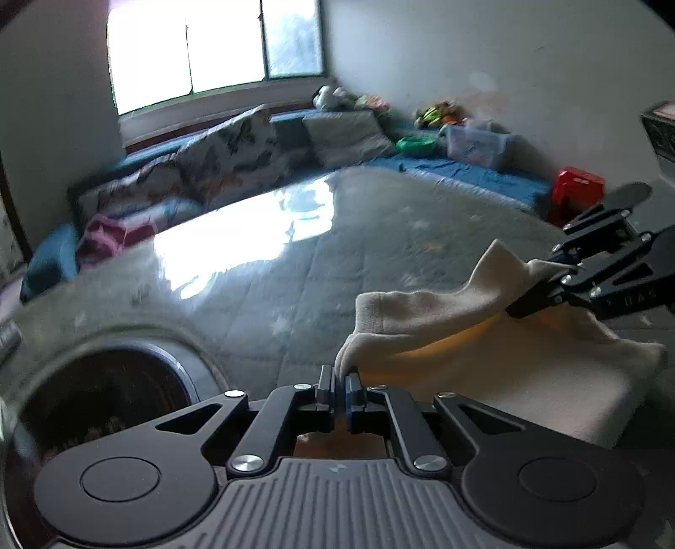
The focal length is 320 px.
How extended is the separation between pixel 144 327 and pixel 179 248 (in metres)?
0.157

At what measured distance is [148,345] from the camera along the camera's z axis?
0.234 meters

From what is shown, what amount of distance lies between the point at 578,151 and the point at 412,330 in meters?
1.964

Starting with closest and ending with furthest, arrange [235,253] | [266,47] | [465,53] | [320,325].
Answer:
[320,325], [235,253], [465,53], [266,47]

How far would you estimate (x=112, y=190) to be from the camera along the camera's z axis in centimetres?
120.1

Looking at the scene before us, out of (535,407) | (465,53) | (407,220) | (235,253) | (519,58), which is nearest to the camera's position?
(535,407)

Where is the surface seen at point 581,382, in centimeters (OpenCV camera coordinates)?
(16.6, 5.9, 16.0)

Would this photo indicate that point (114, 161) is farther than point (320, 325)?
Yes

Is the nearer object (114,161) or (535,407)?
(535,407)

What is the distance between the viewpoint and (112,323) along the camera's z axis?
259 millimetres

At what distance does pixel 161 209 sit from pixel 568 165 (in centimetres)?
226.1

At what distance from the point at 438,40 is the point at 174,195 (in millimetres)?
2023

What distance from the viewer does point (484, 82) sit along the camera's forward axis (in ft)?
5.016

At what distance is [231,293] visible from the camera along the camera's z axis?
28.5 centimetres

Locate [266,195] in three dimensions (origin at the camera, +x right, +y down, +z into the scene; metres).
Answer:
(-0.123, -0.173, 0.508)

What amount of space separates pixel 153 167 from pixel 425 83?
1.932m

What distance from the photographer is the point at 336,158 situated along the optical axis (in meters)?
1.879

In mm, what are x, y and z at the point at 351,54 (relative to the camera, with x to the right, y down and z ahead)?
(118, -2164, 2183)

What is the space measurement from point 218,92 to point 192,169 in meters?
1.091

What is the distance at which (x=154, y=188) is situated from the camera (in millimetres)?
1334

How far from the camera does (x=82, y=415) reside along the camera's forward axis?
0.170 metres

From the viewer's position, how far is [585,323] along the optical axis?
18.7cm

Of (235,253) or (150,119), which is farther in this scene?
(150,119)
